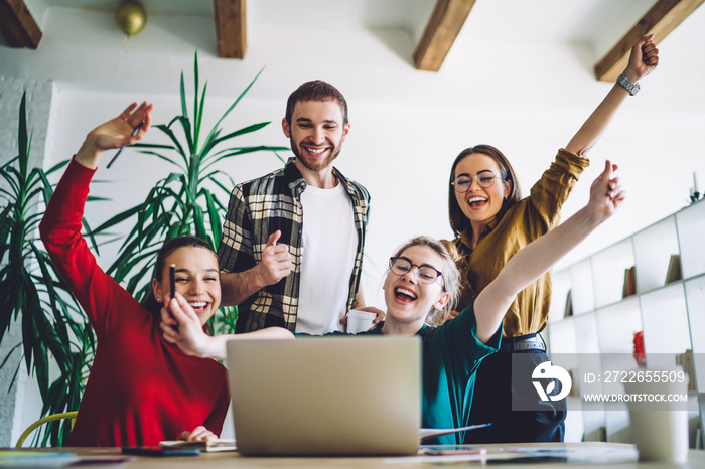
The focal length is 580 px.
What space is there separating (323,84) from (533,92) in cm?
329

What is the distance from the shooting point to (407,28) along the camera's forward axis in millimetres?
4668

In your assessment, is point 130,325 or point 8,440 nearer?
point 130,325

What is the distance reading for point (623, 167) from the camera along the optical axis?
492 cm

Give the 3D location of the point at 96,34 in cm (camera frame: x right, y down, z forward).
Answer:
(-193, -151, 438)

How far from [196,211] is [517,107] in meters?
3.18

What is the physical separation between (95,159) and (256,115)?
126 inches

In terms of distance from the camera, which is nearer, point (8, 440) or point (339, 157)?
point (8, 440)

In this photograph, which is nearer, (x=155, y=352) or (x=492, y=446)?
(x=492, y=446)

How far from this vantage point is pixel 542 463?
0.71m

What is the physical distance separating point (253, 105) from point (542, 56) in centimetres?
243

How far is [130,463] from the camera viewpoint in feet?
2.20

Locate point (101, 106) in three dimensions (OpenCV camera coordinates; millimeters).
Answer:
(-1903, -972, 4398)

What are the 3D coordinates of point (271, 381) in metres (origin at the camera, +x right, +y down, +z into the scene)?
(-0.11, 0.19, 0.76)

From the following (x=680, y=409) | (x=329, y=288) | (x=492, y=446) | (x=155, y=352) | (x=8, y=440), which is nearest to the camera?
(x=680, y=409)

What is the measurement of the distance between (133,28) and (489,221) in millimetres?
3482

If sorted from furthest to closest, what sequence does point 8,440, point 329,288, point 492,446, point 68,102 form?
point 68,102
point 8,440
point 329,288
point 492,446

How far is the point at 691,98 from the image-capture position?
4.95 meters

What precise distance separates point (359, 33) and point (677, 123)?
2885 millimetres

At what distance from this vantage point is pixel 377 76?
4.57 m

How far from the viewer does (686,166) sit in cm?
502

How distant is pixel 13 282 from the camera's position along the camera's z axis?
2.43 m

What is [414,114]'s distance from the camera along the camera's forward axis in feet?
15.6
